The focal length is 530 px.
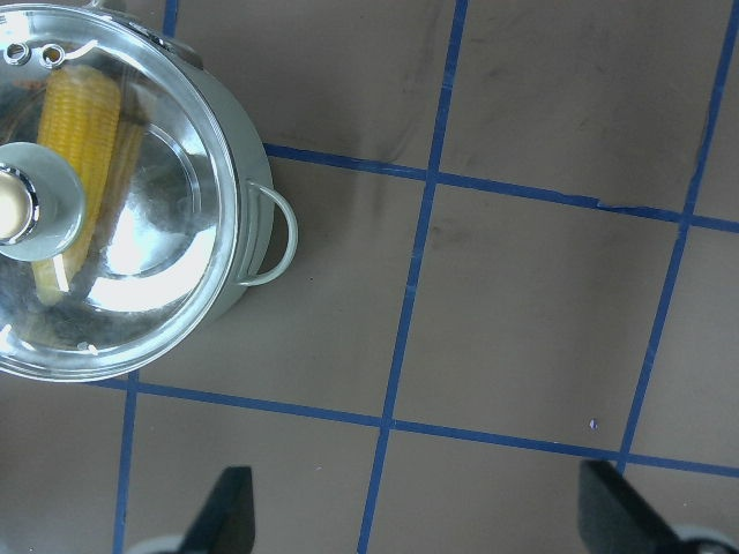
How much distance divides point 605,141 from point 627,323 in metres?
0.170

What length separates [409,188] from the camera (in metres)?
0.476

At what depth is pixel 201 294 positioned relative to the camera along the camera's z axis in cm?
35.2

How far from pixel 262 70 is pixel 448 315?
0.272 meters

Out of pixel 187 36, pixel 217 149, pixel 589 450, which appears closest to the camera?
pixel 217 149

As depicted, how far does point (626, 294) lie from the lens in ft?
1.629

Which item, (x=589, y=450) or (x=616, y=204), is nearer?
(x=616, y=204)

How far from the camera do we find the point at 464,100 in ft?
1.522

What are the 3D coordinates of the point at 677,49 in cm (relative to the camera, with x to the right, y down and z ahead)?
(26.0, -19.5, 45.9)

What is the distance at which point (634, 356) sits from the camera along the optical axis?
507 mm

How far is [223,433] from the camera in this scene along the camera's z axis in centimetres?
51.3

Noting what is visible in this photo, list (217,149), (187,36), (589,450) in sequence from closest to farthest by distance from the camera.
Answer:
(217,149), (187,36), (589,450)

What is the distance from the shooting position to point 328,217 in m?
0.479

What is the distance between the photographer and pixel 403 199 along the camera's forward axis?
1.566 ft

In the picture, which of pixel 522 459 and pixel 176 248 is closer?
pixel 176 248

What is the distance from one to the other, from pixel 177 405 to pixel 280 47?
0.340 meters

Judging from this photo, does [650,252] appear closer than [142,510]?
Yes

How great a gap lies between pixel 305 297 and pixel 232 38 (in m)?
0.232

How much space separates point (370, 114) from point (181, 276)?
0.210m

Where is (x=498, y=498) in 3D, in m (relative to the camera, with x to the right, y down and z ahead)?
(0.121, 0.223, 0.529)

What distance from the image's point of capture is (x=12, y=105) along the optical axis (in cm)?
37.2

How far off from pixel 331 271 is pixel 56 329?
0.221 metres

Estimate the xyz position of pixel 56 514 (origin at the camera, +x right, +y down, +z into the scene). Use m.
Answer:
(-0.318, 0.239, 0.525)
